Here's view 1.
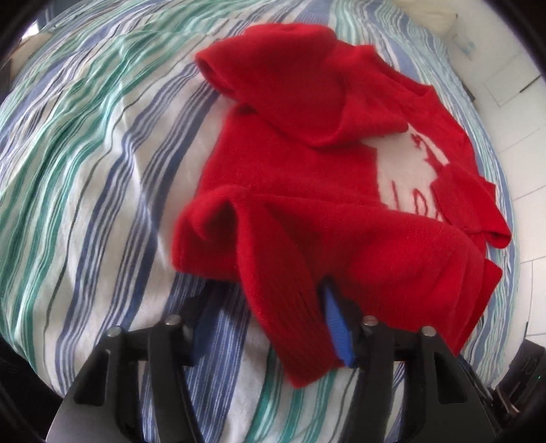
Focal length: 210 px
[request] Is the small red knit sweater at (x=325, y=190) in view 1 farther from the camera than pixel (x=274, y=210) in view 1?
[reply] yes
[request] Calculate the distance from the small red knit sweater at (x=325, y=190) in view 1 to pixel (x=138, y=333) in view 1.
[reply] 12.4 centimetres
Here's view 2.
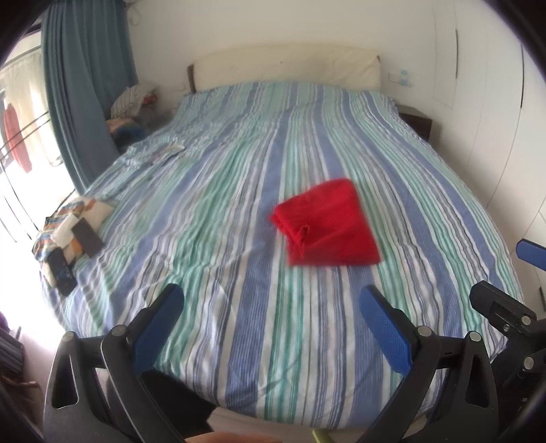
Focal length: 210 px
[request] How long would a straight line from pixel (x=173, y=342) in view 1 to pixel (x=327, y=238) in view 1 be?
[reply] 8.2 centimetres
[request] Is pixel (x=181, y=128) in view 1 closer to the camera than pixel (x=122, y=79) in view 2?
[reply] yes
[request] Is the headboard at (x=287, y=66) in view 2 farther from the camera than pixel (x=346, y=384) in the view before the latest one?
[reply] yes
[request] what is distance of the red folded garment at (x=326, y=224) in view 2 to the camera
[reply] 43.5 centimetres
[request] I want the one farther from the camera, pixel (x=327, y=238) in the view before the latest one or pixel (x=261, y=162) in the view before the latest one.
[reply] pixel (x=261, y=162) in the view before the latest one
